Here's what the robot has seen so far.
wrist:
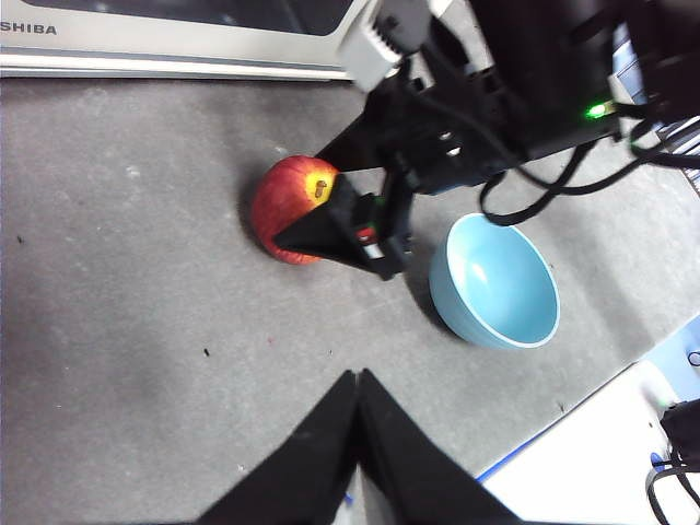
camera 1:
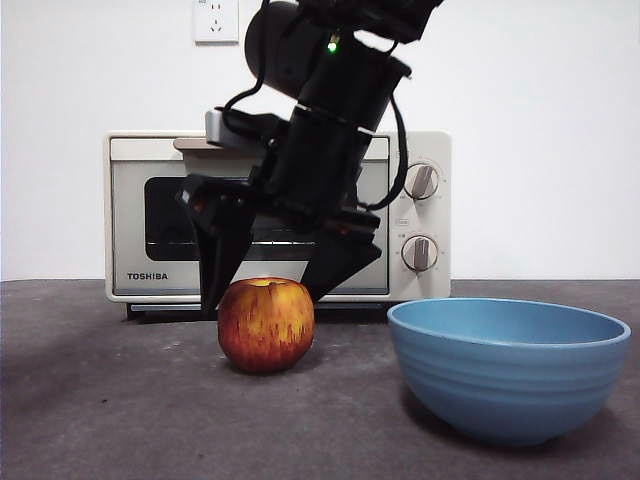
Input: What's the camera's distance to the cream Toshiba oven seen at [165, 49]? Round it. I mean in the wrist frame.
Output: 35 centimeters
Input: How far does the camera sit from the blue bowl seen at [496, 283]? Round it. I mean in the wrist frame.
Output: 47 centimeters
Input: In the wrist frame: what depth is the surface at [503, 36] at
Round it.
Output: 23 centimeters
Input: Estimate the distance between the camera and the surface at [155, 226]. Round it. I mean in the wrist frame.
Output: 34 centimeters
